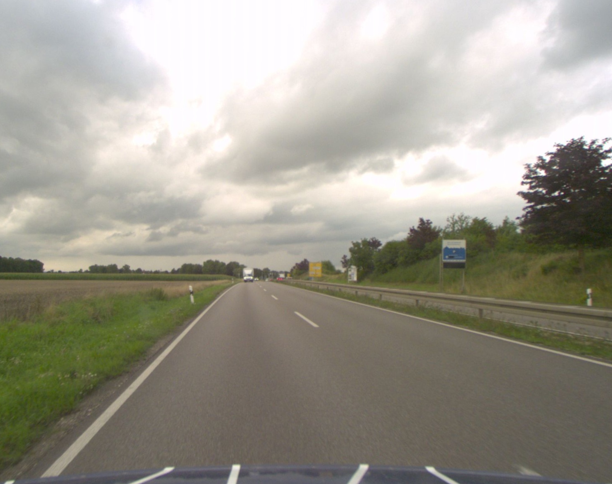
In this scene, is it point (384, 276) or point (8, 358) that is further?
point (384, 276)

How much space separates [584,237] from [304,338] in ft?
87.5

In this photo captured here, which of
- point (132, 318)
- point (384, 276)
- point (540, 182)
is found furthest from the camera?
point (384, 276)

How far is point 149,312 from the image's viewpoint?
15.7m

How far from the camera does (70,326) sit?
32.9 ft

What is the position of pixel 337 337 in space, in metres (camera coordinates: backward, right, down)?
(-9.55, 0.71, 2.41)

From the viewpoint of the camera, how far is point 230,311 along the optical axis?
15932 millimetres

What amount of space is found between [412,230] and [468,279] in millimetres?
23930

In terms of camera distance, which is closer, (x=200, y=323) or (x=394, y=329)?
(x=394, y=329)

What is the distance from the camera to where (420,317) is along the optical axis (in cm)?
1458

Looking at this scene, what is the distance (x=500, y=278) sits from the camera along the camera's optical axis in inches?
1586

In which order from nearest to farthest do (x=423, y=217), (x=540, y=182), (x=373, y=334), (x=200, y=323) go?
(x=373, y=334) → (x=200, y=323) → (x=540, y=182) → (x=423, y=217)

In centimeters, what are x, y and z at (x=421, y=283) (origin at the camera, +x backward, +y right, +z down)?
(-5593, 1522, 604)

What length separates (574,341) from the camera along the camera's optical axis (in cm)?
1016

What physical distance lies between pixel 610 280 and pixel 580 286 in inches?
58.4

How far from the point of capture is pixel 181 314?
1371 cm

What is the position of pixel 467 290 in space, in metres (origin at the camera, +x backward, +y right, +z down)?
(-39.62, 14.95, 4.83)

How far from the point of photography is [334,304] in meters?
19.7

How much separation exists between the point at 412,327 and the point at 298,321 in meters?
3.50

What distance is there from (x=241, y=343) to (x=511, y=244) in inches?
2037

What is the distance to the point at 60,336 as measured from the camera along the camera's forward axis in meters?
8.92

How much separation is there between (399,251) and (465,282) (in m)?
29.8
